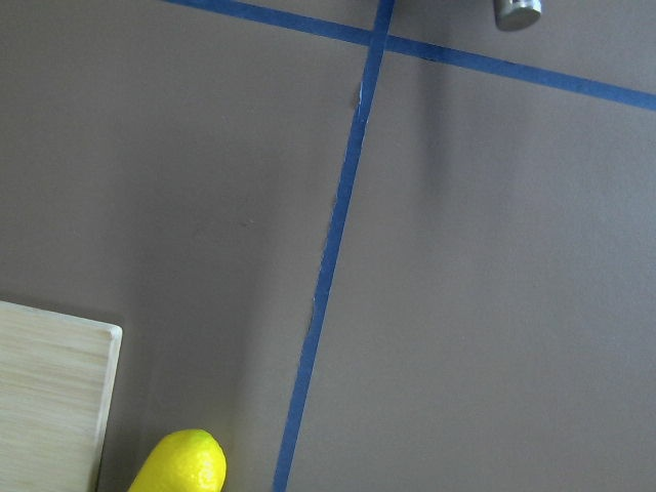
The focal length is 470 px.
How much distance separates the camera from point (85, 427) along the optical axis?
323 millimetres

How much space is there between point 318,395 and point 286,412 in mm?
26

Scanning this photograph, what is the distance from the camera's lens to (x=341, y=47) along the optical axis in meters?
0.319

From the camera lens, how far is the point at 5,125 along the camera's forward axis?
0.321 m

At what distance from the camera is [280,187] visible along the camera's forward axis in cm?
32.5

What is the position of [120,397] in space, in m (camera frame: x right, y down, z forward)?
(-0.147, 0.107, 0.333)

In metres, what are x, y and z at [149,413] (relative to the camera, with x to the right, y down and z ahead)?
(-0.127, 0.119, 0.334)

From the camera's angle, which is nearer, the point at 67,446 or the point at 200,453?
the point at 200,453

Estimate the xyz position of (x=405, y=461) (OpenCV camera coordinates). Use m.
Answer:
(0.054, 0.155, 0.337)

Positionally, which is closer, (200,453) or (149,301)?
(200,453)

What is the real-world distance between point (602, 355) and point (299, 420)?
218 mm

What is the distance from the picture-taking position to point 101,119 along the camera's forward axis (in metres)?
0.322

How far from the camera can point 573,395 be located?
335 millimetres

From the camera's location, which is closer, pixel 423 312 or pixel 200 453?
pixel 200 453

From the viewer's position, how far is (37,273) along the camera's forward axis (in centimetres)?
32.7

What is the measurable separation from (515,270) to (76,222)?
1.000ft

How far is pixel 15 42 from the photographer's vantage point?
31.8 centimetres

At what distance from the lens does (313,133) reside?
0.323m

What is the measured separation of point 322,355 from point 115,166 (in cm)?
19.3

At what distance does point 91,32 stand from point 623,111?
0.365 meters

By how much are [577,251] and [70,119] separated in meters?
0.360
